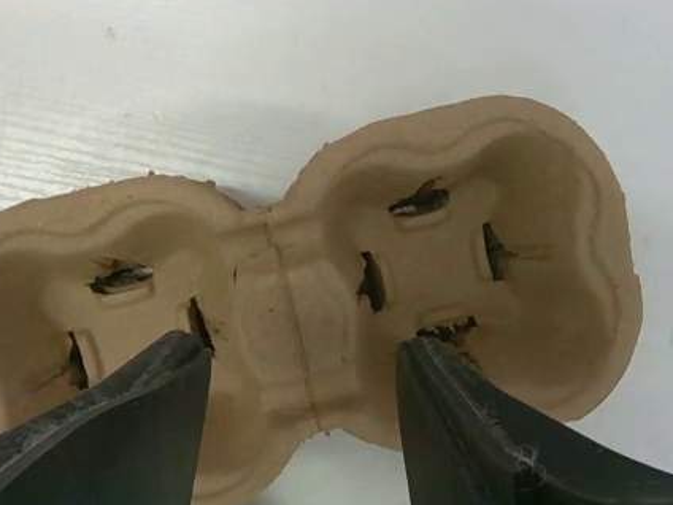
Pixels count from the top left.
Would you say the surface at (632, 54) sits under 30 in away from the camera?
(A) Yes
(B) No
(A)
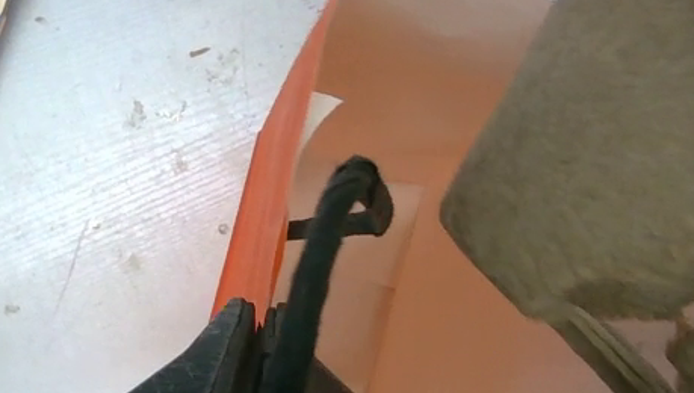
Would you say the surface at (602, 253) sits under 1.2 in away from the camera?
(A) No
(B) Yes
(A)
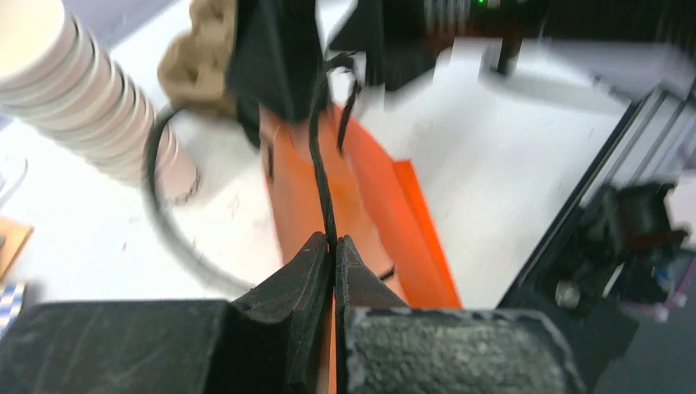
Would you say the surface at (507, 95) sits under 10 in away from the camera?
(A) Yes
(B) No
(B)
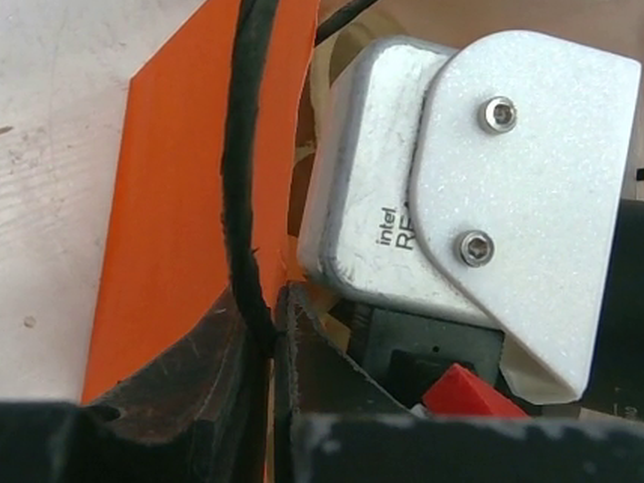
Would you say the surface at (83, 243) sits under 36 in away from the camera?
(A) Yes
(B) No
(A)
